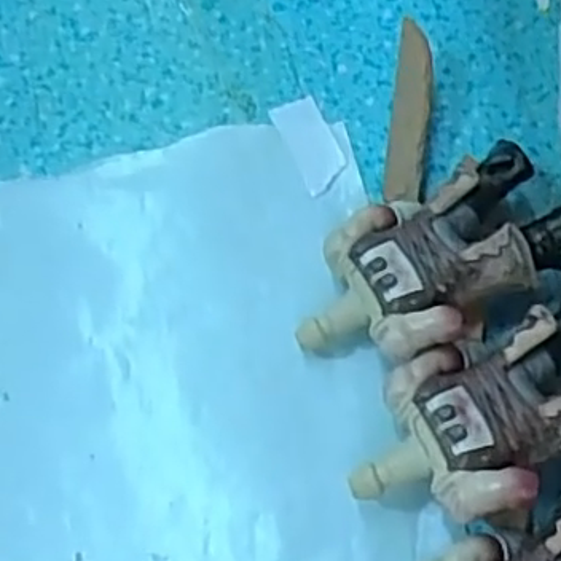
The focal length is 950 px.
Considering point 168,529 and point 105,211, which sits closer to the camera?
point 168,529

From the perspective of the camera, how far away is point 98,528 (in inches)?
7.43

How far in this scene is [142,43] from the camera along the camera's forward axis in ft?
0.772

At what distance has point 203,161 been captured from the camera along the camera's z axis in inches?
8.66

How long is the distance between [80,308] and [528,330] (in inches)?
3.67

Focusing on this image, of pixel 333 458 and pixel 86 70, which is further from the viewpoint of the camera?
pixel 86 70

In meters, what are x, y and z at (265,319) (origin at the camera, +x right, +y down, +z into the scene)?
(-0.003, 0.008, 0.203)

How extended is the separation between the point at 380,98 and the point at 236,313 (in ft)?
0.211

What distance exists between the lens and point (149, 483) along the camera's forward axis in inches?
7.53

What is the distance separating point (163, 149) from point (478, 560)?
11.4 cm

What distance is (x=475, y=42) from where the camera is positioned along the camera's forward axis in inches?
9.12

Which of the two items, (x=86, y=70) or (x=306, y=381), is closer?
(x=306, y=381)

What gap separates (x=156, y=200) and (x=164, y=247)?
0.012 meters

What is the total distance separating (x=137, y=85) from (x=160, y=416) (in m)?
0.082

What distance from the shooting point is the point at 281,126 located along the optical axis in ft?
0.736

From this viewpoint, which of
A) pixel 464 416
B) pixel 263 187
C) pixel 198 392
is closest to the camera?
pixel 464 416

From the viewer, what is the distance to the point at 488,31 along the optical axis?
0.233 m

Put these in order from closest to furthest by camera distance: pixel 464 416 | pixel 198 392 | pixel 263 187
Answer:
1. pixel 464 416
2. pixel 198 392
3. pixel 263 187

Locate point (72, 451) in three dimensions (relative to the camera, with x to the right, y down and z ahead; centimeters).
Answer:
(-4.0, 3.3, 19.5)

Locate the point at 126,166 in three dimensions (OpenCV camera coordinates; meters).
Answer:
(-0.035, -0.026, 0.221)

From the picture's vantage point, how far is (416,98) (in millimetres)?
214

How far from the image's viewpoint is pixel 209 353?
0.201 m
